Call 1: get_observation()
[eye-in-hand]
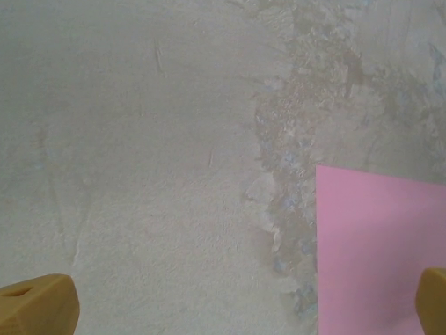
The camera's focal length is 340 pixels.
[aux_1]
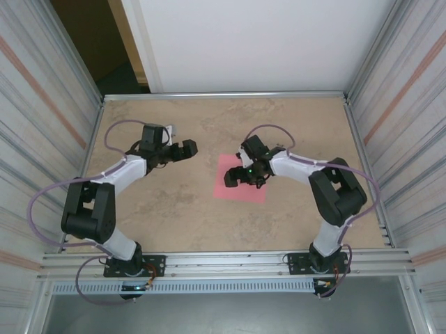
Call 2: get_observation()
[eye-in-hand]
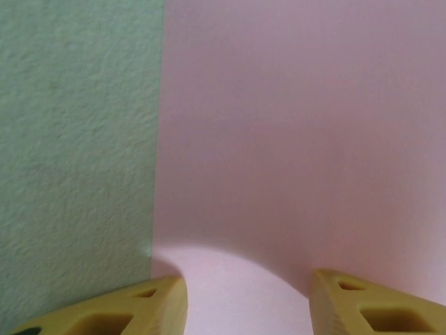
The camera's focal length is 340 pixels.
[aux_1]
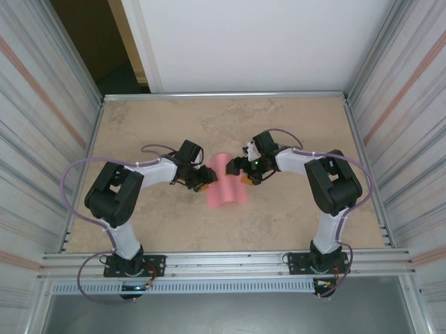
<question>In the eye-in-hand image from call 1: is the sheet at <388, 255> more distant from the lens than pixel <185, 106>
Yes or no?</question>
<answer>yes</answer>
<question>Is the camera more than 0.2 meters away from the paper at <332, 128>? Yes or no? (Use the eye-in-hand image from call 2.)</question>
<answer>no</answer>
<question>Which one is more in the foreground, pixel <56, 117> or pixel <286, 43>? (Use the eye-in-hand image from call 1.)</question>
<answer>pixel <56, 117></answer>
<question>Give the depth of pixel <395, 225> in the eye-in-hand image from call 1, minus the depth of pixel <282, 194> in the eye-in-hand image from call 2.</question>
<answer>0.175 meters</answer>
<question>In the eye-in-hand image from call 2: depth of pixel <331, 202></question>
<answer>0.105 meters</answer>
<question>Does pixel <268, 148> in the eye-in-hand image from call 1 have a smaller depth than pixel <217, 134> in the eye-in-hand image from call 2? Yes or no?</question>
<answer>no</answer>
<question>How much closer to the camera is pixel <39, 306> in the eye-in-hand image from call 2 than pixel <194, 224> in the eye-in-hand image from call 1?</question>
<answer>0.117 meters</answer>
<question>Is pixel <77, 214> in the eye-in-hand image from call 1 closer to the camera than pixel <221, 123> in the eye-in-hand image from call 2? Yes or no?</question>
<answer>no</answer>
